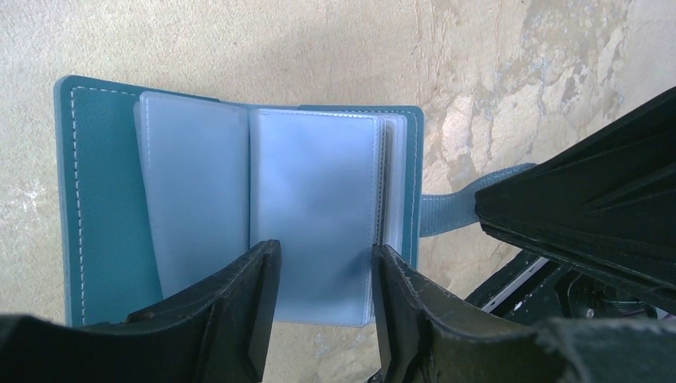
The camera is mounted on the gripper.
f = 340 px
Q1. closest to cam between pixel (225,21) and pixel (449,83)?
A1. Pixel (225,21).

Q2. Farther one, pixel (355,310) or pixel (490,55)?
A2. Pixel (490,55).

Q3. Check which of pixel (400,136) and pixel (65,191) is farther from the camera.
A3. Pixel (400,136).

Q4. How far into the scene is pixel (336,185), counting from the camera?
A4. 14.4 cm.

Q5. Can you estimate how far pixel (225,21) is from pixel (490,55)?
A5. 16.9 cm.

